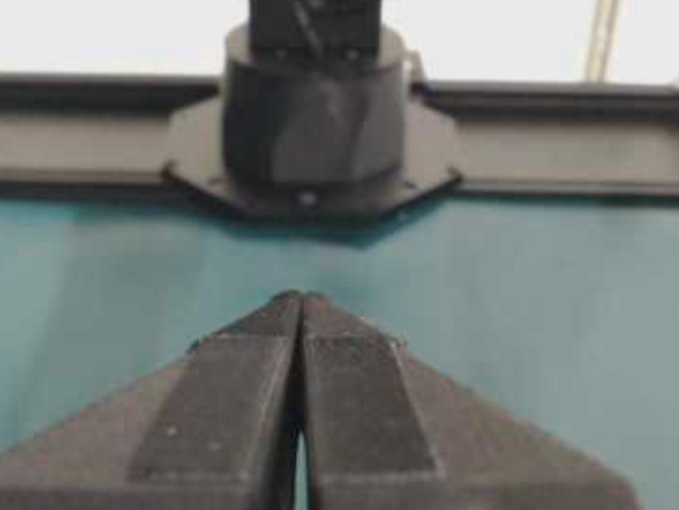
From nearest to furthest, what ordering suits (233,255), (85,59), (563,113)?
1. (233,255)
2. (563,113)
3. (85,59)

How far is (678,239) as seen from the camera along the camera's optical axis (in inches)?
29.89

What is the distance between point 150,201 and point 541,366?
0.295 meters

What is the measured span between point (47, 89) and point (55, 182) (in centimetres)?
17.0

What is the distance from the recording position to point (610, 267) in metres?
0.725

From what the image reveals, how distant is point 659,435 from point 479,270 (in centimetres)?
17.2

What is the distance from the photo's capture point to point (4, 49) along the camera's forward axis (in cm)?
177.5

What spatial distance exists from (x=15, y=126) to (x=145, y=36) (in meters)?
0.906

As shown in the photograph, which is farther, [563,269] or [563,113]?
[563,113]

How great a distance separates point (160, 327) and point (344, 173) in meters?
0.162

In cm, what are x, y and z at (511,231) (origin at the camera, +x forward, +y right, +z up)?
(76.2, 10.9, 1.5)

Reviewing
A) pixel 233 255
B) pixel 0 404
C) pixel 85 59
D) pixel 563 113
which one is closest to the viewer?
pixel 0 404

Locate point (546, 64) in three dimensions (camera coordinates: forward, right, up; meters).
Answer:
(1.851, 0.320, 0.294)

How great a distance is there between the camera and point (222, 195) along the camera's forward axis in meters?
0.751

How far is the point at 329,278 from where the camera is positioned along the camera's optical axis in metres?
0.706

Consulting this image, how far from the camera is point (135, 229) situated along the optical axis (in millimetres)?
755

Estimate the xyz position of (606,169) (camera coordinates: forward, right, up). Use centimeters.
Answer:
(84.5, 18.8, 6.0)

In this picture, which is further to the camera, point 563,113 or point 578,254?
point 563,113

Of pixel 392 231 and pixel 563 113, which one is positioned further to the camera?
pixel 563 113

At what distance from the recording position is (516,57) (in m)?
1.841

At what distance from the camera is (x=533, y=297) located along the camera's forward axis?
2.277ft

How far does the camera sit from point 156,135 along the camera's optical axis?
2.900 feet

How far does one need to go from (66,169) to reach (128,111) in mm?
130
